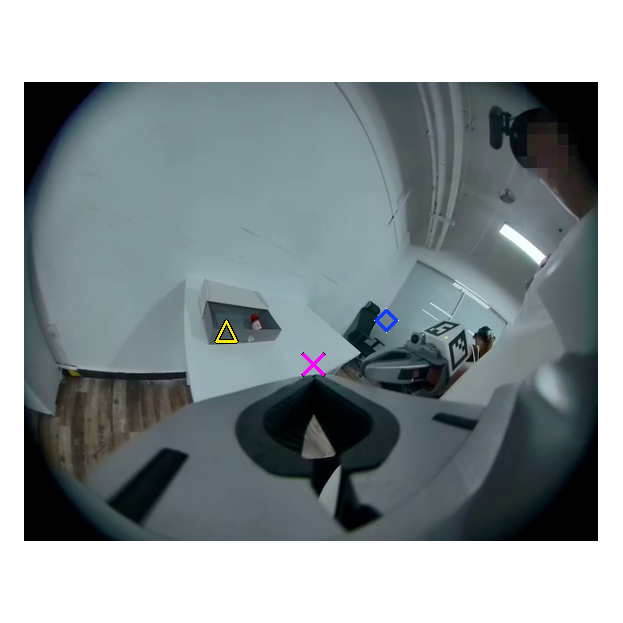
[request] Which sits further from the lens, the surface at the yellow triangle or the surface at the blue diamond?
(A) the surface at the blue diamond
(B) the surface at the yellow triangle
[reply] (A) the surface at the blue diamond
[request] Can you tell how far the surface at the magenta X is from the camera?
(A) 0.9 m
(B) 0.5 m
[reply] (B) 0.5 m
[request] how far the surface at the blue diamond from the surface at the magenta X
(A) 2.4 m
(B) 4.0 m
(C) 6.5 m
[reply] (A) 2.4 m
